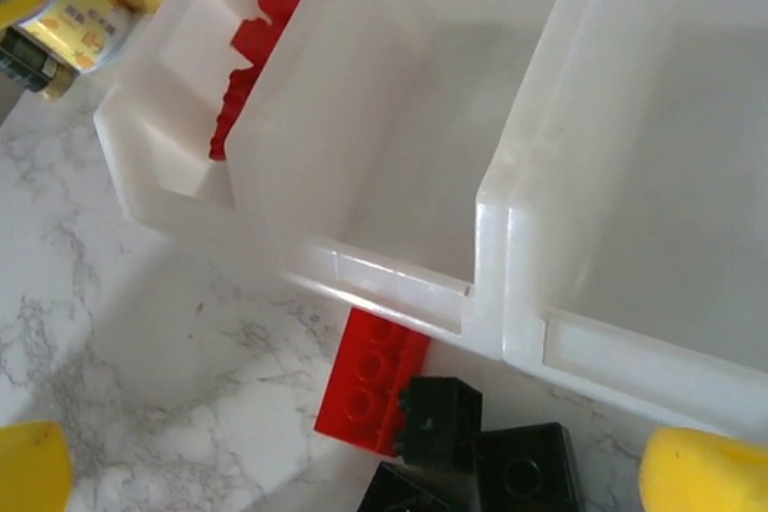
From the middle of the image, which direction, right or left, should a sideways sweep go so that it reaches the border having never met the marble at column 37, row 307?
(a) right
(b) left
a

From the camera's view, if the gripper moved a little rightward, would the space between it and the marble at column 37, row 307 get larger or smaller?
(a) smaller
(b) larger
b

